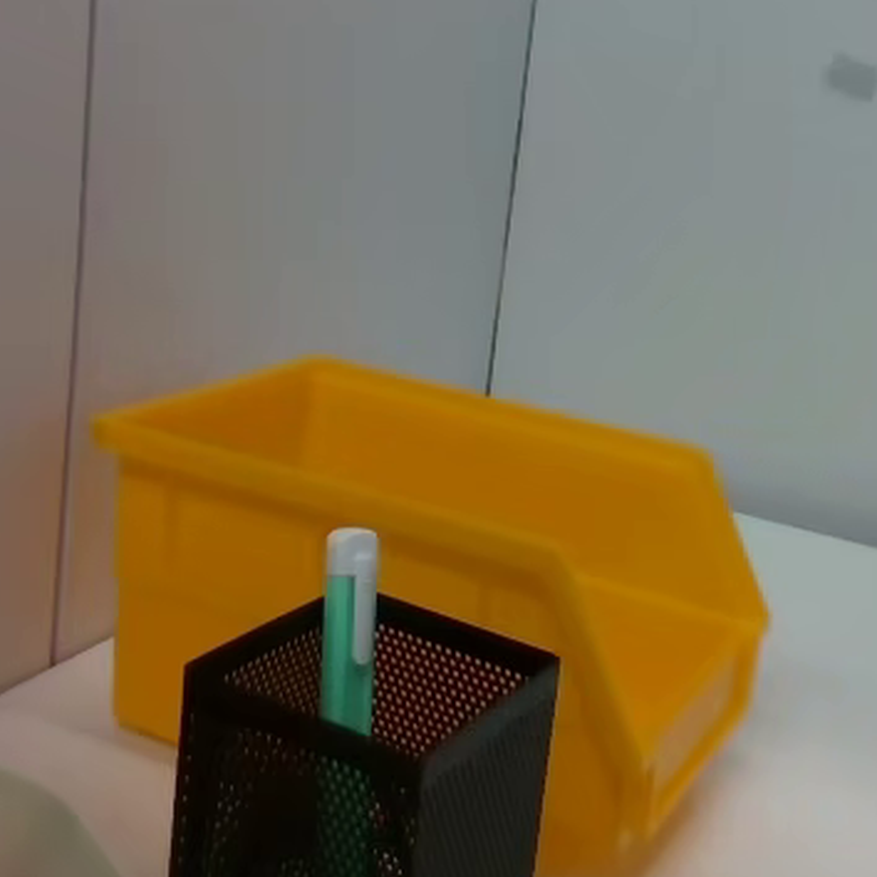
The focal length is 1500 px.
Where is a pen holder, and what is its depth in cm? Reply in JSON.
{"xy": [370, 759], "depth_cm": 35.5}
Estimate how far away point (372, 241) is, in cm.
78.8
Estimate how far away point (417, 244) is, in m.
0.840
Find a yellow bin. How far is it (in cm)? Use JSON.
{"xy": [434, 551], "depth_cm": 48.3}
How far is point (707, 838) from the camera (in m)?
0.538
